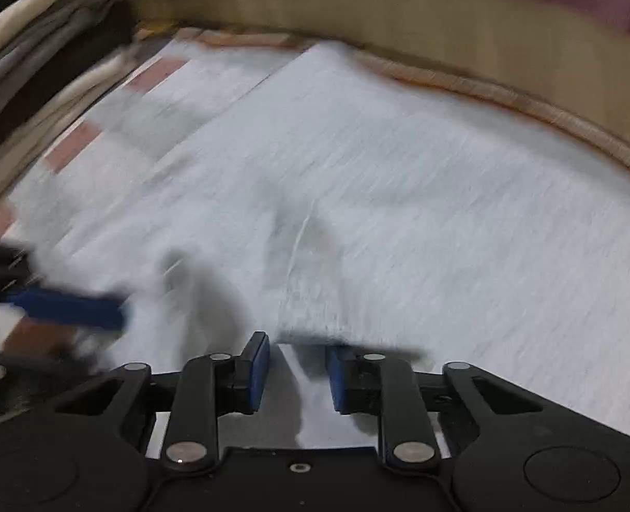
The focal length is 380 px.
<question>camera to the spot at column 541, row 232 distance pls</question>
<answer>It's about 18.9 cm away.</answer>
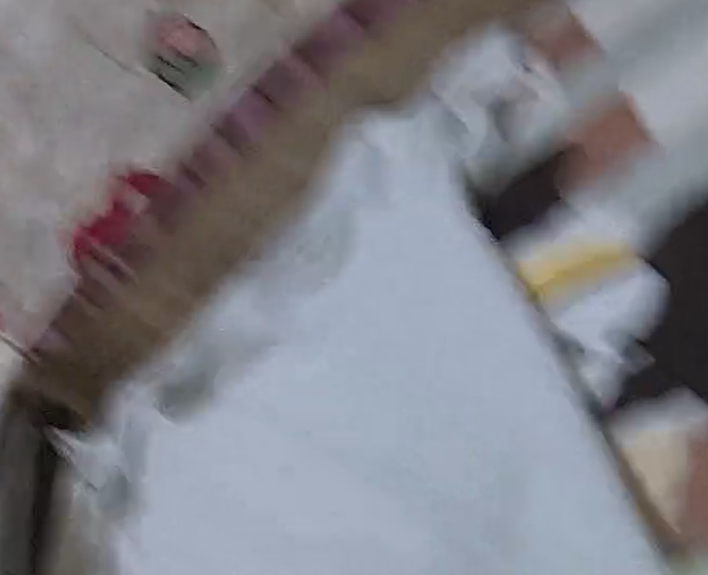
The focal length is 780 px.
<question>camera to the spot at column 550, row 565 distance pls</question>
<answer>It's about 34.6 cm away.</answer>
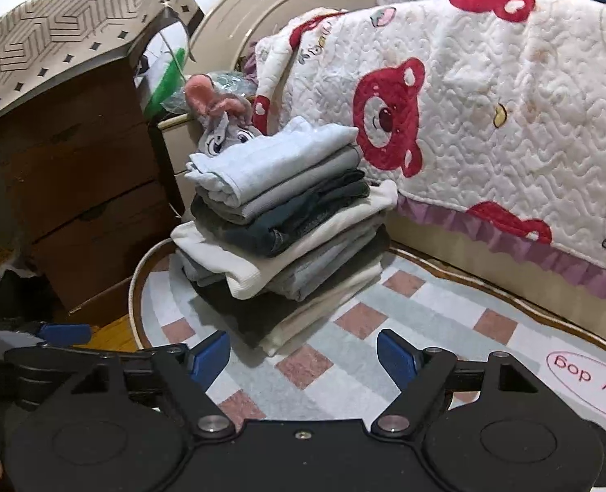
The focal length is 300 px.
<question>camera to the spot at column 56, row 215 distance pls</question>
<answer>It's about 45.8 cm away.</answer>
